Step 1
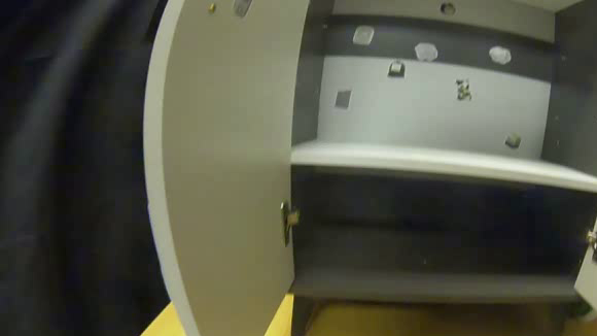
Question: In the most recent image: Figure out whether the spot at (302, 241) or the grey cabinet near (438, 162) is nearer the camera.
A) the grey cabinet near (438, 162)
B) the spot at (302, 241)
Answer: A

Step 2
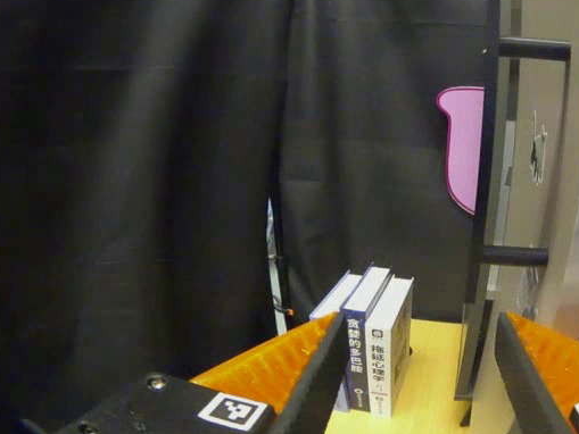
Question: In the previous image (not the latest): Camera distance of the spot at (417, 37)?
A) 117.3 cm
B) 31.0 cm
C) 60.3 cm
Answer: C

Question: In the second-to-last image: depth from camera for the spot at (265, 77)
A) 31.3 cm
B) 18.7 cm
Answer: A

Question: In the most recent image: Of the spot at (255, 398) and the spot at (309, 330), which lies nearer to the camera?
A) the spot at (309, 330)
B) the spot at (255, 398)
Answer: B

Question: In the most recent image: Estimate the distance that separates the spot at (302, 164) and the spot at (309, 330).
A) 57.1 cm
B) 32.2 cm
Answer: A

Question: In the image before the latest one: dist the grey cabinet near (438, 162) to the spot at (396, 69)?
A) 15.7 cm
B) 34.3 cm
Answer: B

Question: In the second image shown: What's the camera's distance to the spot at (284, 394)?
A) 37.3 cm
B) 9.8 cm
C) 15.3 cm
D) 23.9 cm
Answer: B

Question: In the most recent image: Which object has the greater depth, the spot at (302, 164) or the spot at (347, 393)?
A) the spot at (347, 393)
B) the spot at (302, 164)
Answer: B

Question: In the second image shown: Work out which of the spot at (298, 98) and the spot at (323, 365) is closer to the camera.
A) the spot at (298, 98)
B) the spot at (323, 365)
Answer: B

